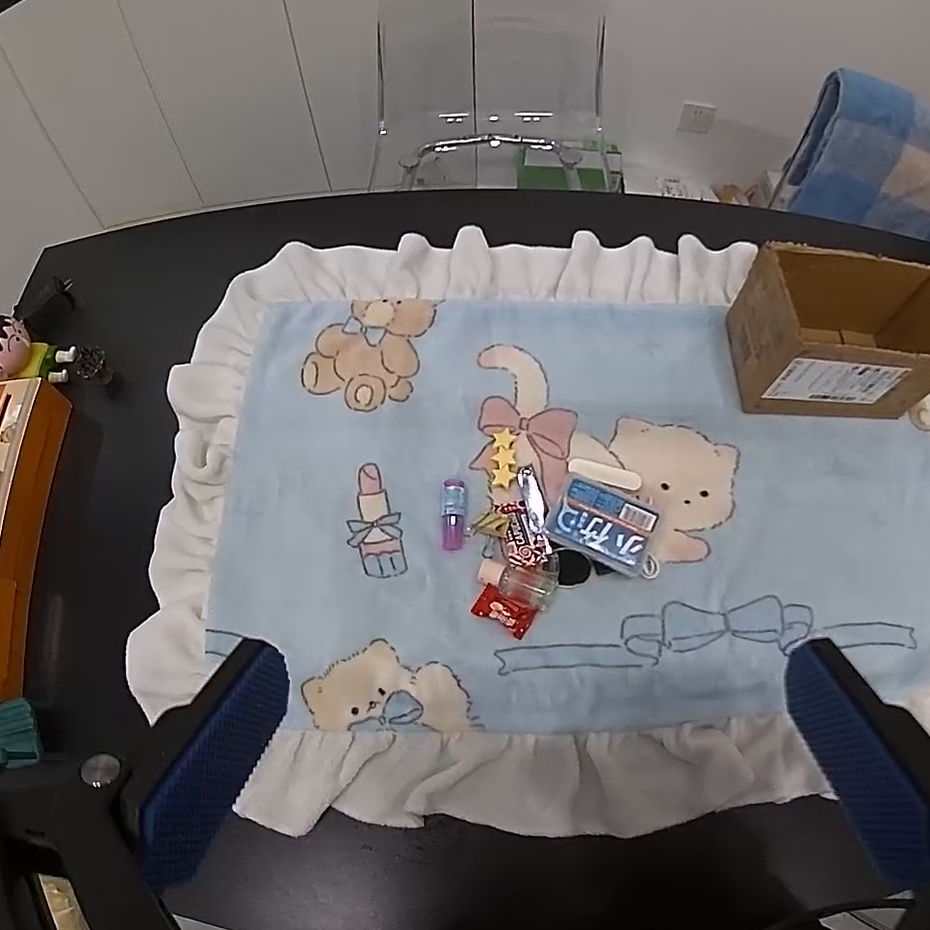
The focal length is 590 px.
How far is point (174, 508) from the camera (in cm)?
42.1
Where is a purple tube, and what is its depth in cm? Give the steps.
Pixel: (452, 515)
Endpoints: (453, 478), (453, 550)
Size in the image = 550 - 478 = 72 px
Real size ~ 5.4 cm
Depth = focal length * real size / size in the image = 590 * 5.4 / 72 = 44.2 cm
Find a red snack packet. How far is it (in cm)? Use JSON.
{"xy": [504, 609], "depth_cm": 41.1}
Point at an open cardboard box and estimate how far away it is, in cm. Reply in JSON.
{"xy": [847, 330], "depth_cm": 52.0}
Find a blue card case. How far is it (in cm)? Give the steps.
Pixel: (604, 529)
Endpoints: (559, 502), (647, 545)
Size in the image = sqrt((647 - 559)**2 + (545 - 502)**2) = 98 px
Real size ~ 6.9 cm
Depth = focal length * real size / size in the image = 590 * 6.9 / 98 = 41.5 cm
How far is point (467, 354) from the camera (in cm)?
49.5
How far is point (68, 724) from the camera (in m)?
0.36
